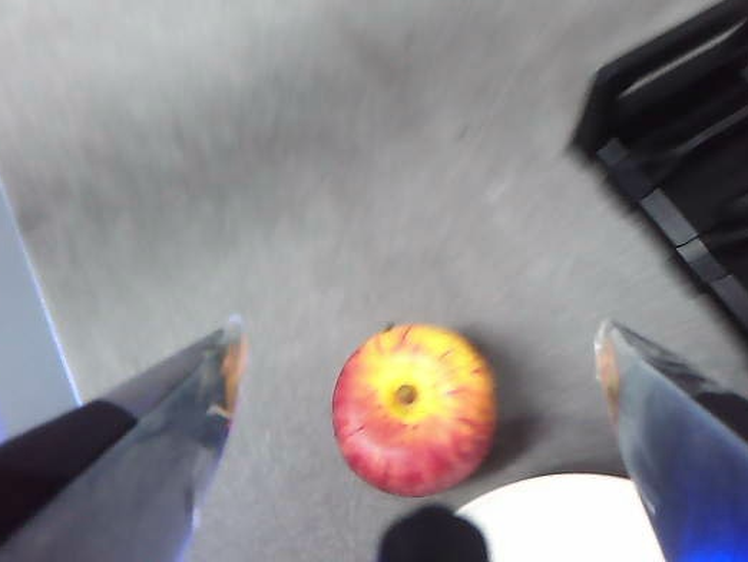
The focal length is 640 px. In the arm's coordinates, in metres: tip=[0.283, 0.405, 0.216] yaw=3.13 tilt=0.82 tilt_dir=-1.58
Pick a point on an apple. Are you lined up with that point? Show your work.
Apple: at (413, 407)
Where the gripper would land if it went straight down: (419, 426)
Gap right in the image ≈ -0.002 m
Gap up in the image ≈ 0.007 m
Image right, in the arm's axes = (cos(yaw), sin(yaw)) = (cos(3.13), sin(3.13)) = (-1.000, 0.012)
Image up, in the arm's axes = (-sin(yaw), cos(yaw)) = (-0.012, -1.000)
Move = gap right · image right + gap up · image up = -0.002 · (-1.000, 0.012) + 0.007 · (-0.012, -1.000) = (0.002, -0.007) m
Target = tip + move = (0.283, 0.405) + (0.002, -0.007) = (0.285, 0.398) m
Length of the move = √(0.002² + (-0.007)²) = 0.007 m
Lined up (within 0.02 m)? 0.007 < 0.02, so yes
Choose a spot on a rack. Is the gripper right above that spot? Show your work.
Rack: at (728, 205)
Where the gripper would land if it went straight down: (419, 426)
Gap right in the image ≈ 0.156 m
Gap up in the image ≈ 0.115 m
Image right, in the arm's axes = (cos(yaw), sin(yaw)) = (cos(3.13), sin(3.13)) = (-1.000, 0.012)
Image up, in the arm's axes = (-sin(yaw), cos(yaw)) = (-0.012, -1.000)
Move = gap right · image right + gap up · image up = 0.156 · (-1.000, 0.012) + 0.115 · (-0.012, -1.000) = (-0.157, -0.113) m
Target = tip + move = (0.283, 0.405) + (-0.157, -0.113) = (0.126, 0.292) m
Length of the move = √((-0.157)² + (-0.113)²) = 0.193 m
Lined up (within 0.02 m)? 0.193 ≥ 0.02, so no
